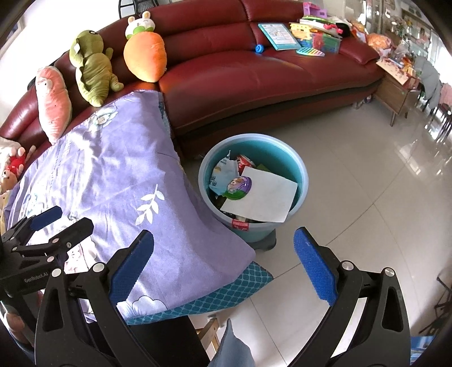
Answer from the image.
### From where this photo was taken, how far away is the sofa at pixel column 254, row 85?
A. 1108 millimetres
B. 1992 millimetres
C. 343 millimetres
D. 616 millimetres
D. 616 millimetres

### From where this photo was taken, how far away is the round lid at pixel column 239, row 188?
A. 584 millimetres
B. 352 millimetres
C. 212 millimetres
B. 352 millimetres

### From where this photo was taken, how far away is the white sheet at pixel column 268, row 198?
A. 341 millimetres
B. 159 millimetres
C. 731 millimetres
A. 341 millimetres

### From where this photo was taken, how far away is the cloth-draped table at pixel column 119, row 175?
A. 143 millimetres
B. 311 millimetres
B. 311 millimetres

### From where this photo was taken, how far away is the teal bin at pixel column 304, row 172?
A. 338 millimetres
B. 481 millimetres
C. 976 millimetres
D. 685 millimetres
A. 338 millimetres

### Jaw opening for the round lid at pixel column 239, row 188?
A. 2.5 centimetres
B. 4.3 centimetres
B. 4.3 centimetres

